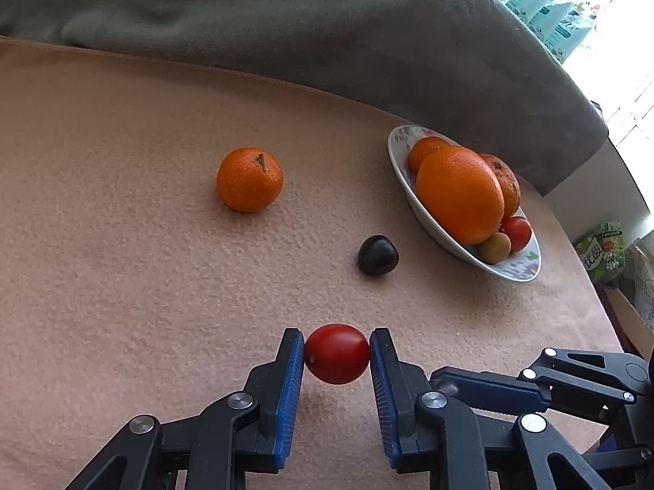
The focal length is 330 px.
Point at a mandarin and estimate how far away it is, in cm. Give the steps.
Pixel: (250, 179)
Edge pixels: (235, 211), (263, 150)
Size in the image = sqrt((263 - 235)^2 + (211 - 150)^2) = 67 px
Physical size: about 3.6 cm
Distance from the camera = focal length * physical size / size in the image = 330 * 3.6 / 67 = 17.7 cm
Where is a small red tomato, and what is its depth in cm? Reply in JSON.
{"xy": [337, 355], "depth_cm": 11.4}
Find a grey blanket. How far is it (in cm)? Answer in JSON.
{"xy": [263, 21], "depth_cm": 20.2}
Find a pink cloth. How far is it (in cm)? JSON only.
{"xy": [76, 219], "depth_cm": 12.4}
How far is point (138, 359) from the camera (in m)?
0.109
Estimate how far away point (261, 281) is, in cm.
15.9
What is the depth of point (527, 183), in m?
0.468
